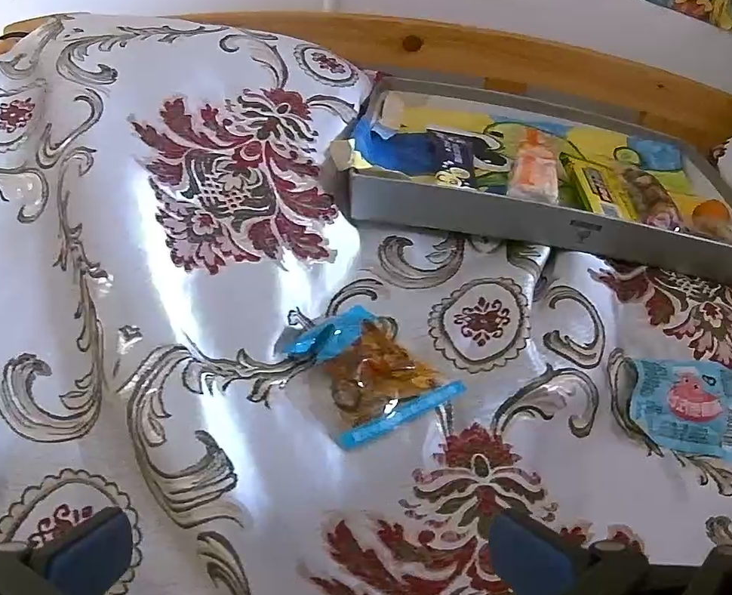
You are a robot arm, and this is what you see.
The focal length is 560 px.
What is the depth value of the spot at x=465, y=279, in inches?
14.7
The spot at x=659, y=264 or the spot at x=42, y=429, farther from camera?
spot at x=659, y=264
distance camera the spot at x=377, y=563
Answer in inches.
8.4
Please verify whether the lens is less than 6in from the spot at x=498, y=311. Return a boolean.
false
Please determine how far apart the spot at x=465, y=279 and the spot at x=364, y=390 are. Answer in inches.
5.0
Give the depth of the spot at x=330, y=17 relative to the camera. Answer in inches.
21.2
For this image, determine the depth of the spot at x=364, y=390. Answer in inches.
11.2
